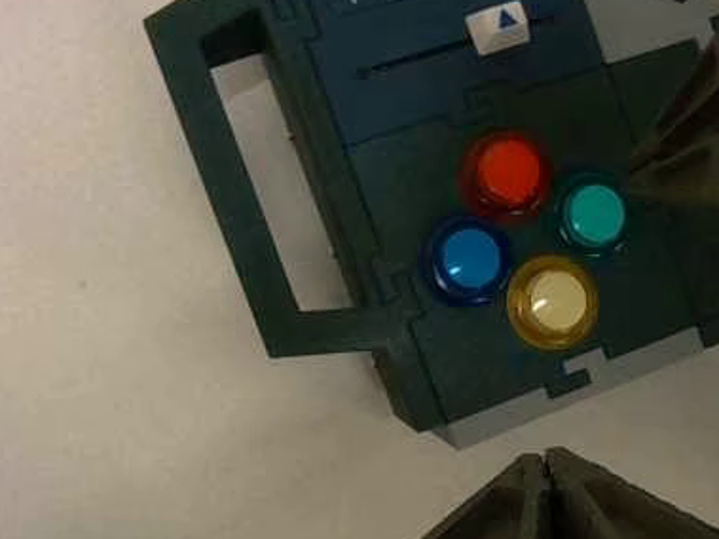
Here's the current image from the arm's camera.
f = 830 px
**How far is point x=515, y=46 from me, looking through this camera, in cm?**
About 29 cm.

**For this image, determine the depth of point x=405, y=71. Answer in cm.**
It's 29 cm away.

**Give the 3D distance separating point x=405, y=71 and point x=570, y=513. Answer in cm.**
Roughly 21 cm.

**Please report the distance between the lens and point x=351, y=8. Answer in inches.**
Point x=351, y=8 sits about 11 in away.

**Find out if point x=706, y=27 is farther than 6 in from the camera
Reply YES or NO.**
YES

